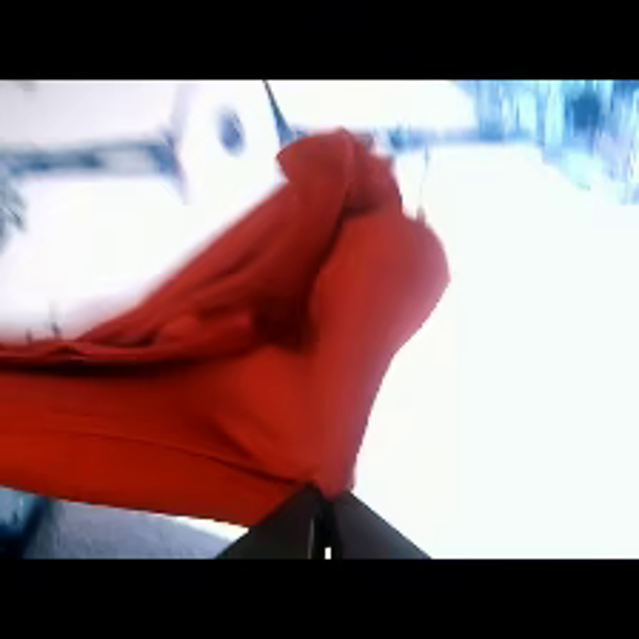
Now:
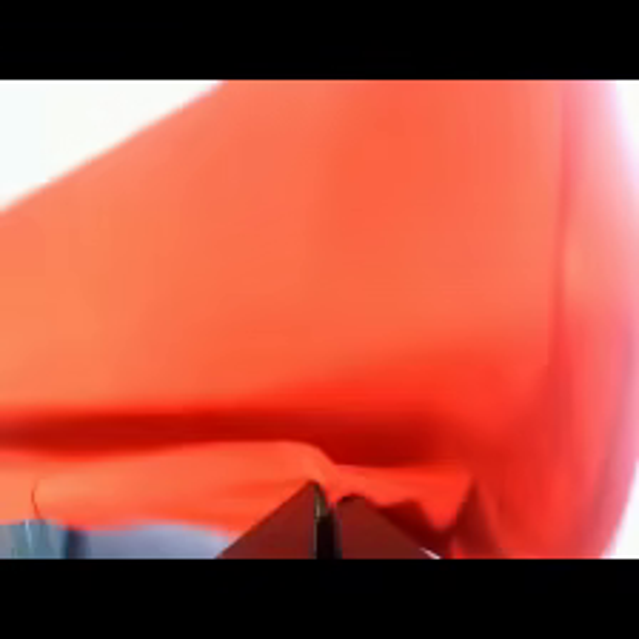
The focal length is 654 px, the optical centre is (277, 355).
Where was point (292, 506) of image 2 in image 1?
on the gripper
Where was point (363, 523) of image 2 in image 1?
on the gripper
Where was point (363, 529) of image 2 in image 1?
on the gripper
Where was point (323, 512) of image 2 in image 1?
on the gripper
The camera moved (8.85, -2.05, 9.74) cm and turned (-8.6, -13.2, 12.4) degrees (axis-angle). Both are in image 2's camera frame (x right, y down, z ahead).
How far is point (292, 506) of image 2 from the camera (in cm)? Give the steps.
Match in image 1: it moves with the camera, so can't triangulate
Depth by eye: about 14.2 cm
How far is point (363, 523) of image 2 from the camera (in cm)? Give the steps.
Match in image 1: it moves with the camera, so can't triangulate
Depth by eye: about 13.1 cm
